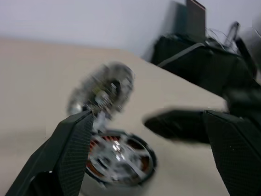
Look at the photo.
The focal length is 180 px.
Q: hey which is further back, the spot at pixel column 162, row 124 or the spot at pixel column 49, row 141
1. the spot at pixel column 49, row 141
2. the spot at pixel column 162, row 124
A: 2
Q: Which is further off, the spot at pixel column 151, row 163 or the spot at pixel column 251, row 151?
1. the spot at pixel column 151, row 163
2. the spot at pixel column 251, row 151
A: 1
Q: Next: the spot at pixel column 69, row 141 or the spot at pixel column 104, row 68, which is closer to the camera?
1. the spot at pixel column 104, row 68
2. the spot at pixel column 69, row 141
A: 2
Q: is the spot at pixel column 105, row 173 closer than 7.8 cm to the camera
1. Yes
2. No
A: 2
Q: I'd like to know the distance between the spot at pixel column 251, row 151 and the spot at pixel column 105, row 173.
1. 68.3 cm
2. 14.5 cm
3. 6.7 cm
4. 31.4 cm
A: 2
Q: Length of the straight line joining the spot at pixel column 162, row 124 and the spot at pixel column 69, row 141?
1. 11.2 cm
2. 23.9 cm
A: 1
